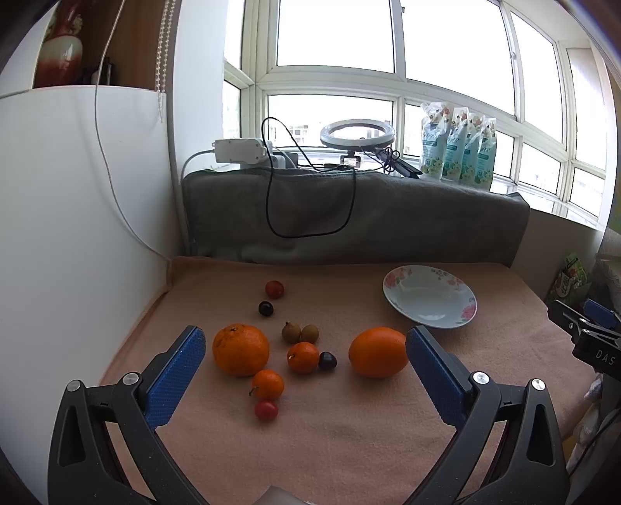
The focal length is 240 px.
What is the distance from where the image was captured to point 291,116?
3.446 feet

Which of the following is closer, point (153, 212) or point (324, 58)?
point (153, 212)

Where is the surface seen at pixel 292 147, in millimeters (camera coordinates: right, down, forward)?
(-73, -562, 1125)

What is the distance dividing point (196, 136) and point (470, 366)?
2.284 ft

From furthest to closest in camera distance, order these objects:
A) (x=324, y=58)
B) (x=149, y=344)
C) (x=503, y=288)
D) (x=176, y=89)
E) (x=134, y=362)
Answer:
(x=324, y=58), (x=503, y=288), (x=176, y=89), (x=149, y=344), (x=134, y=362)

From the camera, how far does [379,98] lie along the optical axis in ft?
3.158

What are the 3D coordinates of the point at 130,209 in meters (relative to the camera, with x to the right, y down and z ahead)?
(-0.281, -0.077, 0.300)

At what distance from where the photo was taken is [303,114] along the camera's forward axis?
3.426 ft

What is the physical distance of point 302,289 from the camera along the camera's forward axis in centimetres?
43.1

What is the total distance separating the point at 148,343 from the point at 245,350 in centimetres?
18.0

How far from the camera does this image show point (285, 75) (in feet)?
2.919

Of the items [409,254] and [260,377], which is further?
[409,254]

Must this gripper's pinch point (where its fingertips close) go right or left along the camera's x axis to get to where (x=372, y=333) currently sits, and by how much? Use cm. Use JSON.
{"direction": "right", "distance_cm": 7.9}

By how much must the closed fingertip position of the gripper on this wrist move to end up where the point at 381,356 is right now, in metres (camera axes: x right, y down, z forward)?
(0.086, 0.076, 0.116)

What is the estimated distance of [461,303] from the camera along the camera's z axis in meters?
0.357

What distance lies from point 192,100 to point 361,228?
1.553 feet

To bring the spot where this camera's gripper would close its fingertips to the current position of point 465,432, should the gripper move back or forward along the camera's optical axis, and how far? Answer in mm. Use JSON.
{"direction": "back", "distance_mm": 90}

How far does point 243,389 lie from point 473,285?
482 mm

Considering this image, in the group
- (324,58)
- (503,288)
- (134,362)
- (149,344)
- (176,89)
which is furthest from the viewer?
(324,58)

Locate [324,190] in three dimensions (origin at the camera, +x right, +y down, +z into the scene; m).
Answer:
(0.033, -0.120, 0.413)

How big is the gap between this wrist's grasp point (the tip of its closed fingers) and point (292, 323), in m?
0.210

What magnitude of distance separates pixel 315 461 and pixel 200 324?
0.265 meters

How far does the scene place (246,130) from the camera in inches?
39.27

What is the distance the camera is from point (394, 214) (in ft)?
1.377

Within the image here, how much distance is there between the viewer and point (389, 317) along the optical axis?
36.3 centimetres

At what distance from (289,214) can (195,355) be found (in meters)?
0.357
